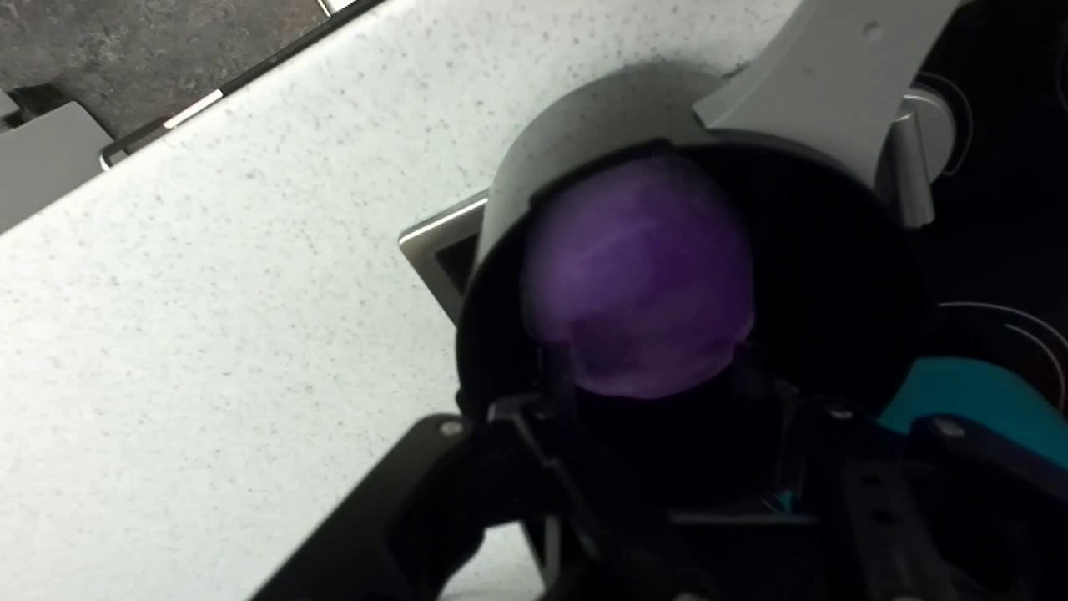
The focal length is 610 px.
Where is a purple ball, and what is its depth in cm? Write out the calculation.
Position in the image: (639, 257)
Edges: (525, 285), (751, 270)
Size in the image = sqrt((751 - 525)**2 + (285 - 270)**2) = 226 px
Real size ~ 6.4 cm
Depth = focal length * real size / size in the image = 610 * 6.4 / 226 = 17.3 cm
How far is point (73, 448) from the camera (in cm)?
30.1
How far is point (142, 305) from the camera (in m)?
0.251
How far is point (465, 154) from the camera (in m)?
0.212
